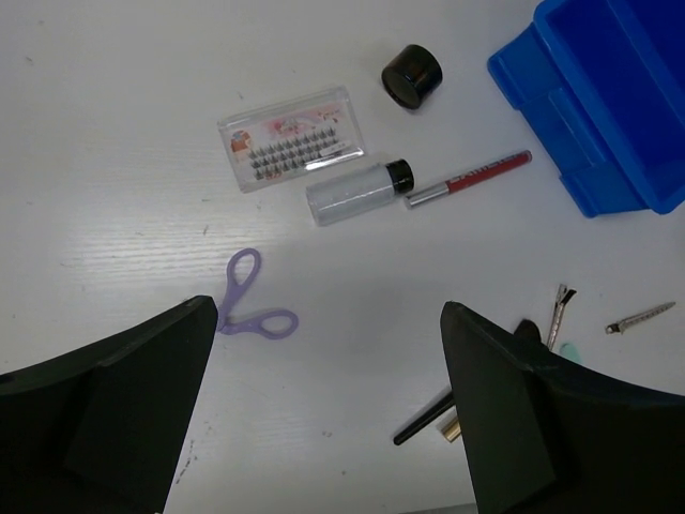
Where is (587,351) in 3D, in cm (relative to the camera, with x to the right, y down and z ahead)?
(24.9, 9.2, 42.4)

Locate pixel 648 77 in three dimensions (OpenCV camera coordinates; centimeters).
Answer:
(27.7, -16.6, 37.6)

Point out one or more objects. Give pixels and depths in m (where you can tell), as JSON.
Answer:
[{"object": "worktop", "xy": [130, 64], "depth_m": 0.353}, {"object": "clear tube", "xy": [353, 193]}, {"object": "clear false-lash case", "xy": [291, 140]}, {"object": "black pot", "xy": [412, 75], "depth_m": 0.351}, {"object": "red pencil", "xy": [471, 177], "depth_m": 0.393}]

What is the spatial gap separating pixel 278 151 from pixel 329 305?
145mm

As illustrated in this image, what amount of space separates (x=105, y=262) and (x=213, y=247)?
89 mm

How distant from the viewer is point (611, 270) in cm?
42.8

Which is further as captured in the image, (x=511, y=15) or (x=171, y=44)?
(x=511, y=15)

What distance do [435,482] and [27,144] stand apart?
1.529 ft

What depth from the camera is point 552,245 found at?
0.417m

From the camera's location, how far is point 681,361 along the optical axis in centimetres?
44.2

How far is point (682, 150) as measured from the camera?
1.282 ft

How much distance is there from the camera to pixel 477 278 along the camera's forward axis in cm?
40.4

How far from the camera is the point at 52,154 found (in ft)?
1.126

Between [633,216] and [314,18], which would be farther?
[633,216]

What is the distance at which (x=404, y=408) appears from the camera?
392 millimetres

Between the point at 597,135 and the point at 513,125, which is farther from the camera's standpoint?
the point at 513,125

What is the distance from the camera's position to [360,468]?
386 millimetres

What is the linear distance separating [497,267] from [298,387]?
0.220 meters
